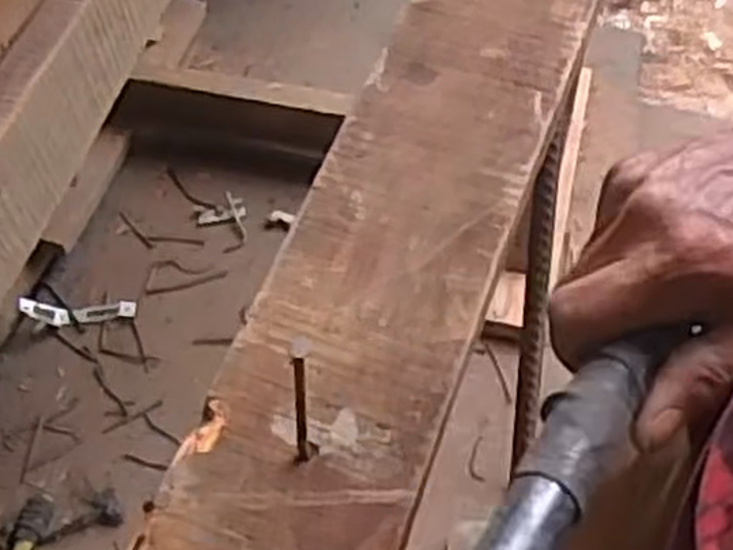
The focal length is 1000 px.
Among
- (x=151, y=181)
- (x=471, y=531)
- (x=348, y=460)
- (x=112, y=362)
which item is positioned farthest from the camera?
(x=151, y=181)

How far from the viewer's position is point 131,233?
1484 mm

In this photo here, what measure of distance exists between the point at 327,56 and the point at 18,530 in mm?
902

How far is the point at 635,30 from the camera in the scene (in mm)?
1785

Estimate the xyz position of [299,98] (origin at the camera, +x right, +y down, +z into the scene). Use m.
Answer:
(-0.100, -0.262, 1.492)

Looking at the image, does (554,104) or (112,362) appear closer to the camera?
(554,104)

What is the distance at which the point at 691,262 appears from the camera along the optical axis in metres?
0.345

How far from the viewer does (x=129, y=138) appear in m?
1.518

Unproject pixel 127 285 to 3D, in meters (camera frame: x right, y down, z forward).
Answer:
(-0.350, 0.015, 1.443)

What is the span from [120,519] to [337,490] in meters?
0.882

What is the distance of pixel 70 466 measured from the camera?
1295 mm

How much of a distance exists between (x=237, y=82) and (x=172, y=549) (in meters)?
1.139

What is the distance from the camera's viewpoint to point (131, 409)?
4.432 feet

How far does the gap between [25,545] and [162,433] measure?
227mm

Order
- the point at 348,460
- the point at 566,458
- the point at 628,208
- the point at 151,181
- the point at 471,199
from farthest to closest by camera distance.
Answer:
1. the point at 151,181
2. the point at 471,199
3. the point at 348,460
4. the point at 628,208
5. the point at 566,458

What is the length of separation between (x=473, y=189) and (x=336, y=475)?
175 millimetres

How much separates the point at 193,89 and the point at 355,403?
110.2cm

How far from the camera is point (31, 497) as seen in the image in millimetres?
1260

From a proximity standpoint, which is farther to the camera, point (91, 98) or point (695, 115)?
point (695, 115)

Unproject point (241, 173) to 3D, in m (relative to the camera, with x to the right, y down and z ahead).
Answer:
(-0.199, -0.161, 1.582)

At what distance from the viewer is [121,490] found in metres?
1.278

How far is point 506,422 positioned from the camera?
135.0 centimetres

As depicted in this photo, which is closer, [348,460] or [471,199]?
[348,460]
